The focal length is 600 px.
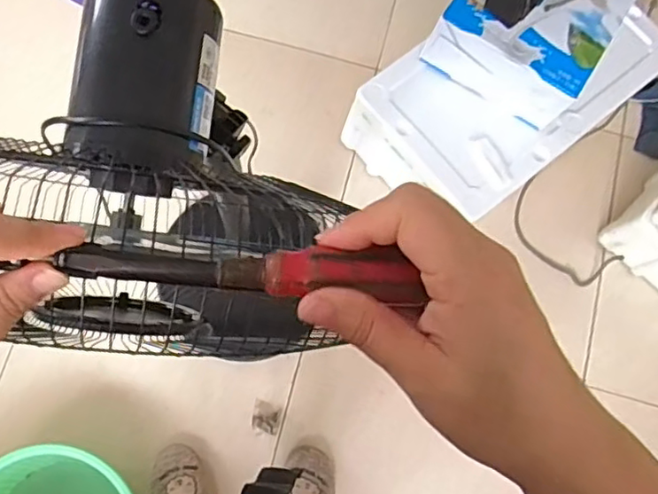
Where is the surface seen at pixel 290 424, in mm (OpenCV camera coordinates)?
(-86, 374, 1261)

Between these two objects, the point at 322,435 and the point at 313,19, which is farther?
the point at 313,19

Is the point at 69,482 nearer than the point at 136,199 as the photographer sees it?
No

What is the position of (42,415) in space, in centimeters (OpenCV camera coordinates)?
(-60.5, 35.5, 119.6)

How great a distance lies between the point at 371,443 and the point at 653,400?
629 millimetres

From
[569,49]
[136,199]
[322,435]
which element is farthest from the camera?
[322,435]

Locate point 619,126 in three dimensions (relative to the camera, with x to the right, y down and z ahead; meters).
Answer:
(0.682, -0.286, 1.538)

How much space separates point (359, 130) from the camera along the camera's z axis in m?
1.325

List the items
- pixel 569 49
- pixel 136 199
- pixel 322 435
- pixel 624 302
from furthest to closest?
pixel 624 302, pixel 322 435, pixel 569 49, pixel 136 199

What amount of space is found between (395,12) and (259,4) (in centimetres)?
33.5

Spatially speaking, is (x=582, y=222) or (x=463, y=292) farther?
(x=582, y=222)

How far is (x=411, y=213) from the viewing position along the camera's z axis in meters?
0.220

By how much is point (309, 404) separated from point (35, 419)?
0.576 m

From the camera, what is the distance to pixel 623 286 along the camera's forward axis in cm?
142.5

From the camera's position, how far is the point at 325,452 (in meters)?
1.270

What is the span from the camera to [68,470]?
1.172m

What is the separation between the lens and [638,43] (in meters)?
1.317

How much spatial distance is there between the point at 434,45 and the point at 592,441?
105.4cm

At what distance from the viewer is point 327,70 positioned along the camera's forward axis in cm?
146.8

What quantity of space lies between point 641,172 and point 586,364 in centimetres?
48.2

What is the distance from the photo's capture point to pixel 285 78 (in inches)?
57.38

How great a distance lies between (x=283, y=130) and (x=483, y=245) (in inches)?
48.49

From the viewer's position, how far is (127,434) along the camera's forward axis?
4.006 feet
